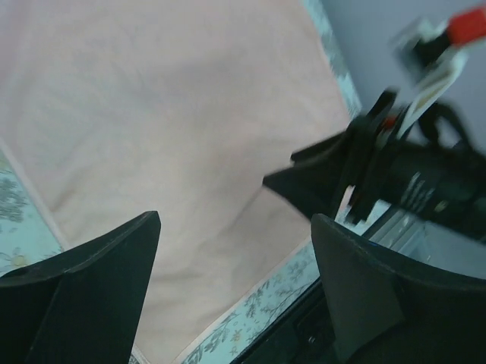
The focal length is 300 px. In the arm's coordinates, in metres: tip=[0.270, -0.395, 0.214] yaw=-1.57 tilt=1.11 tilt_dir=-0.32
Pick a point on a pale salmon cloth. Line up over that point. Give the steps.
Pale salmon cloth: pixel (142, 105)
Where the gripper would land: (132, 223)
Offset right in the picture ≈ 0.003 m
Offset up in the picture ≈ 0.134 m
Picture right, in the arm's axes = (cos(yaw), sin(yaw)) = (cos(-1.57), sin(-1.57)) = (0.001, -1.000)
Picture up, in the arm's axes = (-sin(yaw), cos(yaw)) = (1.000, 0.001)
Move = offset right × picture right + offset up × picture up = 0.003 × (0.001, -1.000) + 0.134 × (1.000, 0.001) = (0.134, -0.003) m
Goal = tip + move = (0.270, -0.395) + (0.134, -0.003) = (0.404, -0.398) m
Distance to move = √(0.134² + (-0.003)²) = 0.134 m
Lined up before moving (within 0.02 m)? 0.134 ≥ 0.02, so no
